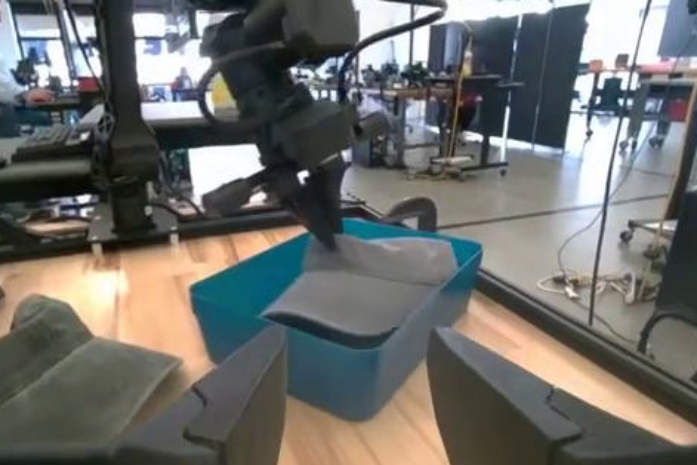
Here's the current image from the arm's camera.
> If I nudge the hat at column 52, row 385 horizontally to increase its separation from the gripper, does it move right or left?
left
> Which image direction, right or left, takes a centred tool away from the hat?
right
